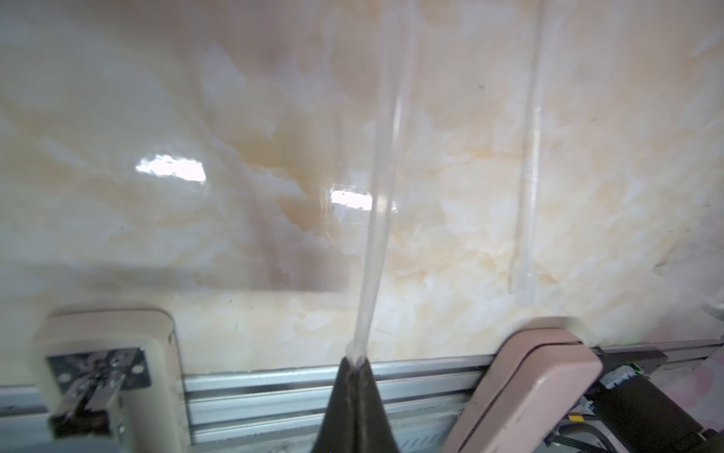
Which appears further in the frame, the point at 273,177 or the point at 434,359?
the point at 434,359

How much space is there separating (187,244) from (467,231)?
119 mm

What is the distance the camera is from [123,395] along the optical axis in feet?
0.319

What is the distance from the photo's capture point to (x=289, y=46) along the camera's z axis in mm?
70

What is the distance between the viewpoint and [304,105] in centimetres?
7.8

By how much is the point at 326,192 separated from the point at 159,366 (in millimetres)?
90

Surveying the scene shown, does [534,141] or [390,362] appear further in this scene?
[390,362]

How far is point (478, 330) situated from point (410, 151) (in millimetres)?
138

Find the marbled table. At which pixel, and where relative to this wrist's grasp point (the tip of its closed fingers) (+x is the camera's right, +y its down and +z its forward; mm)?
(117, 117), offset (-62, -78, -26)

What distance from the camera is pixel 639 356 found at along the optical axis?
277 mm

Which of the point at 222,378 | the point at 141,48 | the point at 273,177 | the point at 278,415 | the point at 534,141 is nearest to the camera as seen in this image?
the point at 141,48

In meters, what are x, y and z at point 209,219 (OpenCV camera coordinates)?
(-0.049, -0.002, 0.087)

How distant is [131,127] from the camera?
6.9 cm

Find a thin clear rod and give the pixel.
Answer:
[375, 219]

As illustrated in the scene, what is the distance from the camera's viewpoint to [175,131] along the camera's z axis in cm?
7.3

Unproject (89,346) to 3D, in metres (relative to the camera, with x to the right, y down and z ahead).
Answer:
(-0.090, 0.038, 0.086)

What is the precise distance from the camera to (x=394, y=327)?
14.6 cm

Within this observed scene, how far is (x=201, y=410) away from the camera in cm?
13.5

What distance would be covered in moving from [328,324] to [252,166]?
0.272 ft
